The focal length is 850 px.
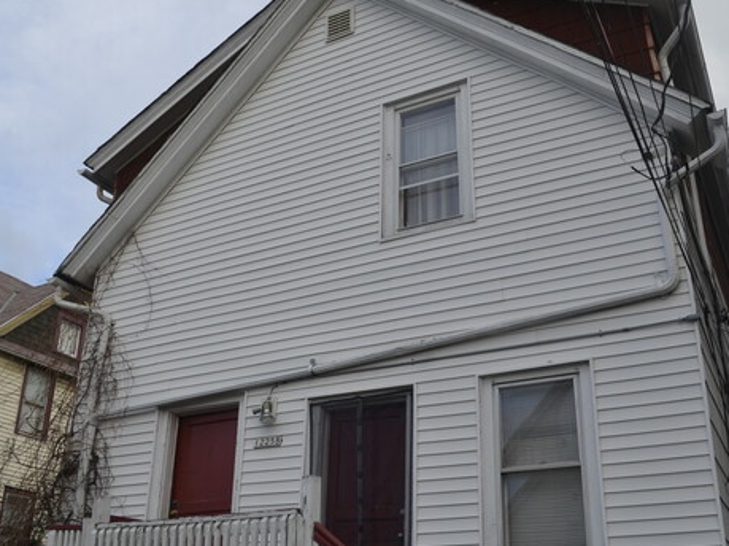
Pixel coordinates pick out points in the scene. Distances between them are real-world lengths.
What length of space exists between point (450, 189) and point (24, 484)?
6.28 m

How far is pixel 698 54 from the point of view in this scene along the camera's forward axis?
912cm

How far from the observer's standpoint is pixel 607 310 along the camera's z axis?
707 centimetres

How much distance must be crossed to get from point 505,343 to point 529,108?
2.39m

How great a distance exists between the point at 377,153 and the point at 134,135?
3.91 meters

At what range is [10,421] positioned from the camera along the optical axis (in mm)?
20049

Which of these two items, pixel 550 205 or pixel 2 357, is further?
pixel 2 357

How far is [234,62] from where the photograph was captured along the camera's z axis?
10213mm

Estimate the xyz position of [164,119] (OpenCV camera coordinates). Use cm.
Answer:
(-267, -205, 1135)

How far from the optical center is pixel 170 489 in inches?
358

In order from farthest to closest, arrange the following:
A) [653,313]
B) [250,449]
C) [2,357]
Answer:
[2,357]
[250,449]
[653,313]

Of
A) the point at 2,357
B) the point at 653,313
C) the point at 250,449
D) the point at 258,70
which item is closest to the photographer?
the point at 653,313

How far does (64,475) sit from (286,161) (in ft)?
14.3

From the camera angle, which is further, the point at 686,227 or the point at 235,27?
the point at 235,27

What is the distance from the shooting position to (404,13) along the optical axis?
956cm

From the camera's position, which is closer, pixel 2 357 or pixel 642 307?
pixel 642 307

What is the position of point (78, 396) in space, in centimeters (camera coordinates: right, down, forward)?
(-337, 145, 997)

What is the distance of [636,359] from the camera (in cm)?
681

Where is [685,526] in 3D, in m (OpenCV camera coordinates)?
(2.35, 1.85, 6.14)

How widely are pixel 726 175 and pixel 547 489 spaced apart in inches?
190

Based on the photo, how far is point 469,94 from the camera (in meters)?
8.74

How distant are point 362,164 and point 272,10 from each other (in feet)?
9.20

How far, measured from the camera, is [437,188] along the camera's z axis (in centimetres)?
871
